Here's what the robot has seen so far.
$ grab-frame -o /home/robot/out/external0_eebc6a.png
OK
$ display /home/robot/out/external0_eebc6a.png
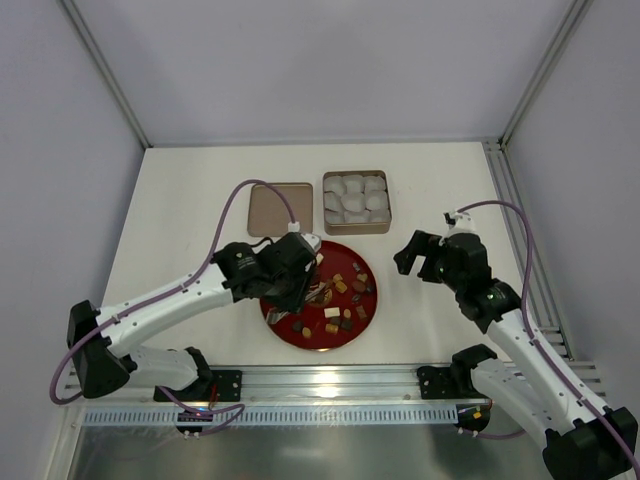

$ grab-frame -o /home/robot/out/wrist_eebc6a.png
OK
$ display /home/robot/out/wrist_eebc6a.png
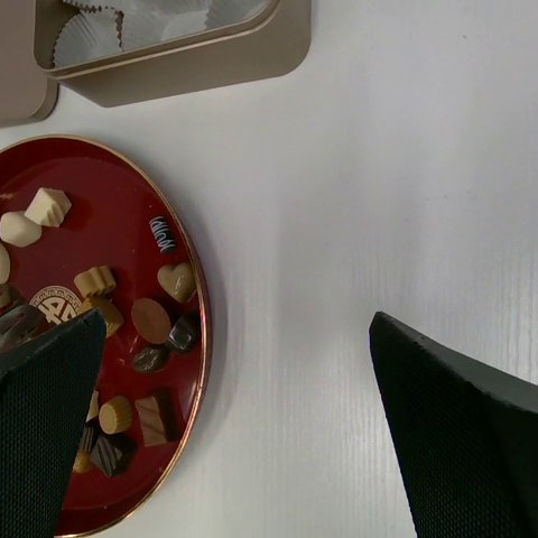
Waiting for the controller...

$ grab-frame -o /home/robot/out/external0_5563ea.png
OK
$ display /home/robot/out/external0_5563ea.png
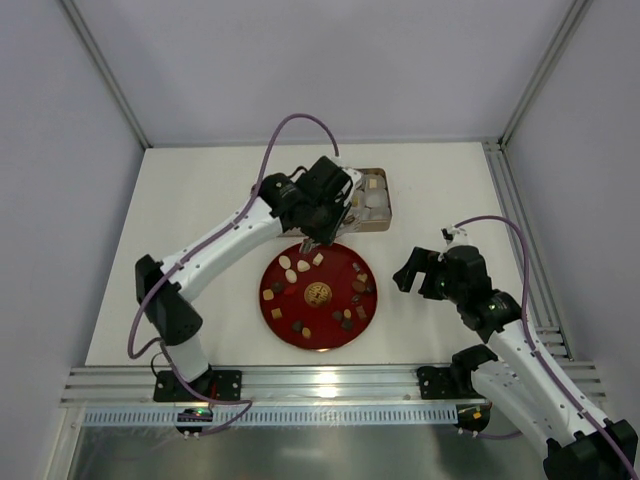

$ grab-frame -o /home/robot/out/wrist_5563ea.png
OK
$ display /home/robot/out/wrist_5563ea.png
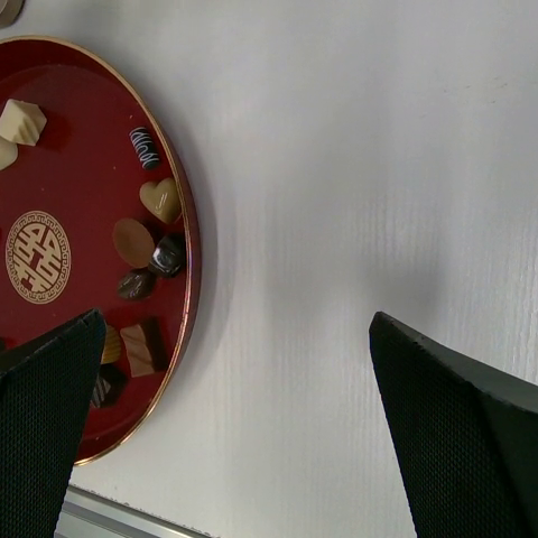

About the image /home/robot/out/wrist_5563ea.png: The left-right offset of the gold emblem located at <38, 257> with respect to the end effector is 152 mm to the left.
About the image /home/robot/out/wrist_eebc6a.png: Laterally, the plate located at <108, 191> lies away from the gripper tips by 103 mm to the left.
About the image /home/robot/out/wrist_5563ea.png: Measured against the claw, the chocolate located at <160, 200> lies left.
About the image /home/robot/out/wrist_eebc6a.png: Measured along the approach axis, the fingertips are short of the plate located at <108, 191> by 181 mm.
